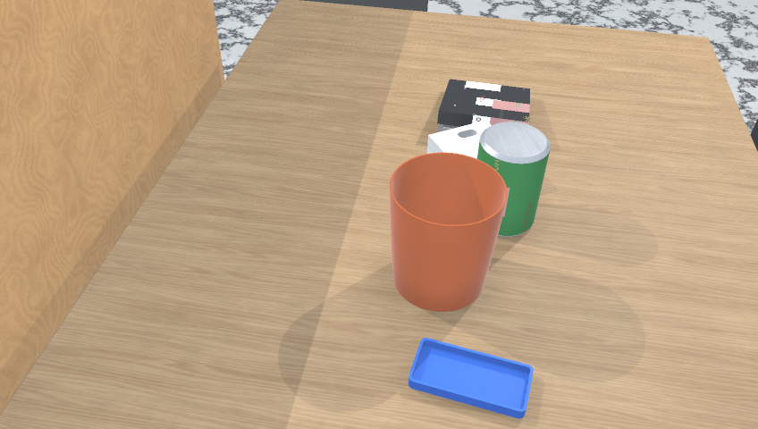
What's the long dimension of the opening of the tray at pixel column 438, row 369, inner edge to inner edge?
approx. 3.9 inches
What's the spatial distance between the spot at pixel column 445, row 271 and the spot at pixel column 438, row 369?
approx. 3.6 inches
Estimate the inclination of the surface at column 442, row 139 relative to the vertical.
approx. 90°
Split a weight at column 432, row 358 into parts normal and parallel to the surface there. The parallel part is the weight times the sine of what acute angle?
approx. 0°
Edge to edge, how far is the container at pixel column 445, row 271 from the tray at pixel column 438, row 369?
approx. 1.7 inches
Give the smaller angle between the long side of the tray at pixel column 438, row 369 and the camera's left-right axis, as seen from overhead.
approx. 18°
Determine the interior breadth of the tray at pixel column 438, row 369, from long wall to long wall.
approx. 1.8 inches
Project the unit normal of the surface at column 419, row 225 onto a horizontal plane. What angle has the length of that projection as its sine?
approx. 89°
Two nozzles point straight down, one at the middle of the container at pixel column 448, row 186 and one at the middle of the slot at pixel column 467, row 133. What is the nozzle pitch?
approx. 8.0 inches
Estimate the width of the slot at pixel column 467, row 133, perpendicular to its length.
approx. 0.5 inches
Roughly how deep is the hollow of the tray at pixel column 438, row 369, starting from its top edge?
approx. 0.3 inches
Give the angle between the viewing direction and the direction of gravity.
approx. 49°
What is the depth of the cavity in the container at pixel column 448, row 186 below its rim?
approx. 4.6 inches
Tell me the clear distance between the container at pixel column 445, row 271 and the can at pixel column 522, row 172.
approx. 1.4 inches
